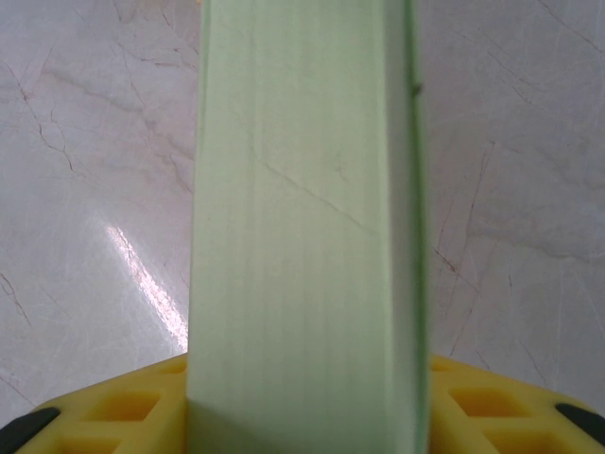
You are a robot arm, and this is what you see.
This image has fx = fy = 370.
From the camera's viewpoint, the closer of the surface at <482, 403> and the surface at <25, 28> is the surface at <482, 403>.
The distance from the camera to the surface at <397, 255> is 6 cm.
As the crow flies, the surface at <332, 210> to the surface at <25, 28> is 24 cm.
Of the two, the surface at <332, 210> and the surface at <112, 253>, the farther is the surface at <112, 253>.
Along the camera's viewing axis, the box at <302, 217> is 7 cm out.
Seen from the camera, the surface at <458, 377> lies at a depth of 7 cm.
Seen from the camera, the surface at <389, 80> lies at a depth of 7 cm.
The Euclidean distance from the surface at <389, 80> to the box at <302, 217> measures 3 cm.
